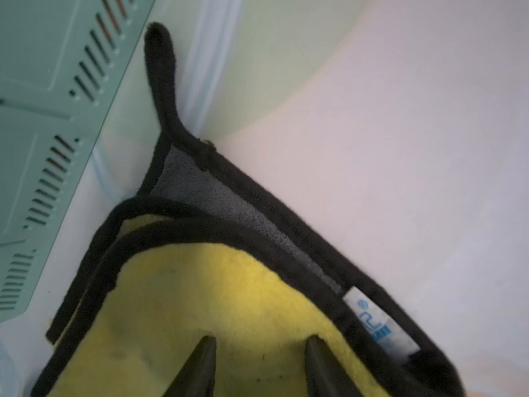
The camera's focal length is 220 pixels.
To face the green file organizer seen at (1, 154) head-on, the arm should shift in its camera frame up.
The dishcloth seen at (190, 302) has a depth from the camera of four inches.
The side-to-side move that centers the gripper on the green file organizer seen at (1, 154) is four inches to the left.
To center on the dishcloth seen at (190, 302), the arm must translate left.
